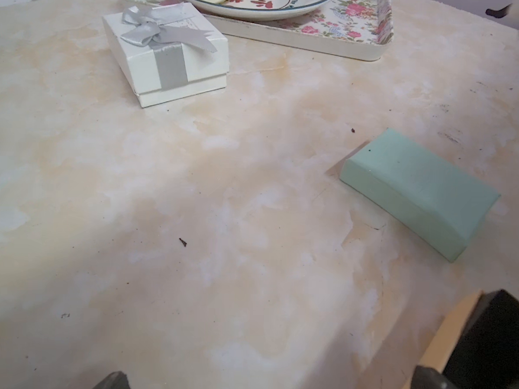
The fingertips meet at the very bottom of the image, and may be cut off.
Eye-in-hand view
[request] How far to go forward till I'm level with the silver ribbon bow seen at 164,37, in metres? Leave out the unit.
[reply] 0.176
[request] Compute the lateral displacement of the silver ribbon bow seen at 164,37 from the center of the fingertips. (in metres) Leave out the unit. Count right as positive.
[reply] -0.073
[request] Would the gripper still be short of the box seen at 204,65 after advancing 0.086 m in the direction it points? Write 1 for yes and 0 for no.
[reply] 1
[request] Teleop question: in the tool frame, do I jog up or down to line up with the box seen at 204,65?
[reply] up
